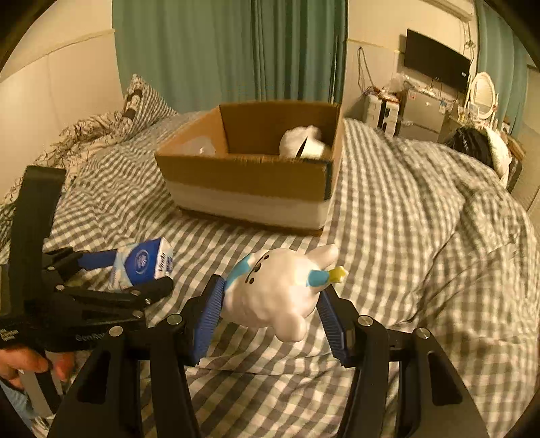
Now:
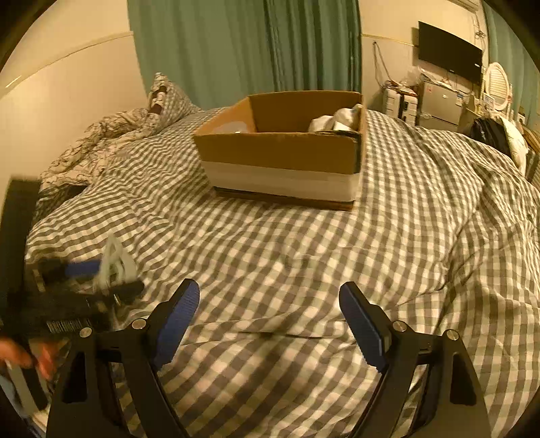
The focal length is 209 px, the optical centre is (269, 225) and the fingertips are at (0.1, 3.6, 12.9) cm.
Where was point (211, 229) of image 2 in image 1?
[175, 254]
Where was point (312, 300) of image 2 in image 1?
[271, 339]
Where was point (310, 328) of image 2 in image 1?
[269, 367]
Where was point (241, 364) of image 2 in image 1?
[203, 400]
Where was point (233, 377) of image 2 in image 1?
[196, 412]
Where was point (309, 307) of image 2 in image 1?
[268, 348]
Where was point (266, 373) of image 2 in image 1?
[227, 410]
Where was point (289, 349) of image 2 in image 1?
[249, 386]
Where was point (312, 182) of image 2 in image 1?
[278, 208]
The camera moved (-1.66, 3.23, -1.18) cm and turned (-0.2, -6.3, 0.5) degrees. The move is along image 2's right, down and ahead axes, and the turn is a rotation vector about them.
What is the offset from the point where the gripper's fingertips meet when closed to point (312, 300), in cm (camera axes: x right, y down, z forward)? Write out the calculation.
Same point in image 1: (271, 339)
Lens distortion: too large to triangulate
Depth by eye ≈ 17.0 cm
Right of the camera ≈ 3.7 cm
Down from the camera ≈ 6.4 cm
From the fingertips = (right, down, depth) − fingertips = (3.7, 6.4, 17.0) − (0.1, 3.6, 12.9) = (3.6, 2.8, 4.1) cm
If I closed now, would that point be between the fingertips? no
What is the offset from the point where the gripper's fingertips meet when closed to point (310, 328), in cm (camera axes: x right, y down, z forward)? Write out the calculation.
Same point in image 1: (269, 367)
Lens distortion: too large to triangulate
Depth by eye ≈ 15.6 cm
Right of the camera ≈ 3.4 cm
Down from the camera ≈ 8.5 cm
From the fingertips = (right, down, depth) − fingertips = (3.4, 8.5, 15.6) − (0.1, 3.6, 12.9) = (3.3, 4.9, 2.7) cm
If I closed now, would that point be between the fingertips? no
